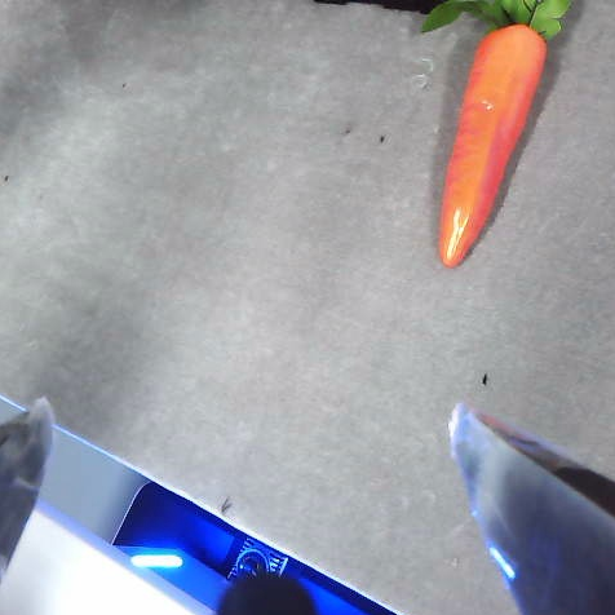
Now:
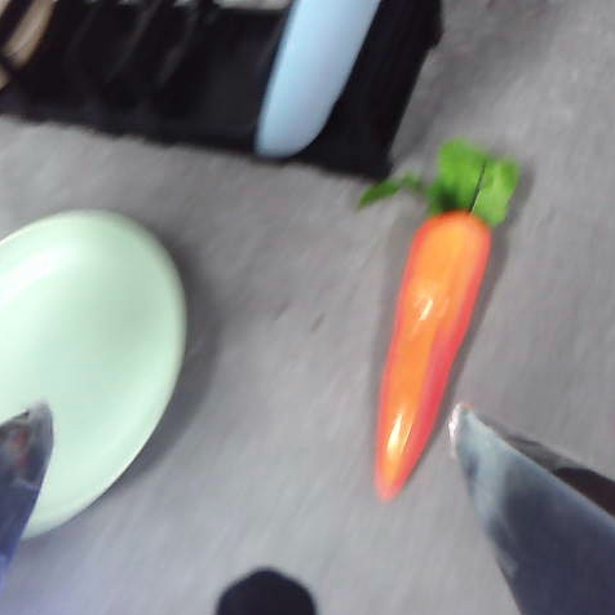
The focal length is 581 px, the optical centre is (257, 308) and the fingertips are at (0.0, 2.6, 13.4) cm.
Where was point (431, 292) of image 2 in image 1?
[492, 95]
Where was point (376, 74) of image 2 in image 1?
out of view
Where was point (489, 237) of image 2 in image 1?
[545, 48]
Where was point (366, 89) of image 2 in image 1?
out of view
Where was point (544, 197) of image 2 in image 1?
[594, 18]
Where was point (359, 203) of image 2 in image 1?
[422, 29]
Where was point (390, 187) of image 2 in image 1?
[451, 10]
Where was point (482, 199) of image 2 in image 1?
[539, 13]
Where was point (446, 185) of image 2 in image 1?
[505, 4]
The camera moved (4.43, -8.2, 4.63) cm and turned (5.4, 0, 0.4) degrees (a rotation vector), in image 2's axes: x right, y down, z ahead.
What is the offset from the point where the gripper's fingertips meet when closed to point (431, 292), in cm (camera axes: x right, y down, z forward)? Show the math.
In image 1: (492, 95)
Lens distortion: small
Without the rotation = (492, 95) rotated by (-5.4, 0, -0.4) degrees = (484, 154)
Parallax in y = 154 - 292 = -138 px
Pixels from centre = 154 - 308 = -154 px
Depth = (focal length * move down - pixels from centre * move ahead) / parallax = (581 * (-8.2) - (-154) * 4.63) / (-138) = (-4764.2 - (-713.02)) / (-138) = -4051.18 / (-138) = 29.4 cm
Right of the camera = (x - centre x) * depth / focal length = (431 - 257) * 29.4 / 581 = 8.8 cm
Down from the camera = (y - centre y) * depth / focal length = (292 - 308) * 29.4 / 581 = -0.8 cm
From the fingertips = (right, down, depth) - fingertips = (8.8, -0.8, 29.4) - (0.0, 2.6, 13.4) = (8.8, -3.4, 16.0) cm
Is that point where the fingertips would close? no
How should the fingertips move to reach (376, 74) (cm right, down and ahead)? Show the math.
In image 1: out of view, so can't triangulate
Estimated depth: about 29.6 cm
Right of the camera = (x - centre x) * depth / focal length = (376 - 257) * 29.6 / 581 = 6.1 cm
Down from the camera = (y - centre y) * depth / focal length = (74 - 308) * 29.6 / 581 = -11.9 cm
From the fingertips = (right, down, depth) - fingertips = (6.1, -11.9, 29.6) - (0.0, 2.6, 13.4) = (6.1, -14.5, 16.2) cm
Is that point where the fingertips would close? no
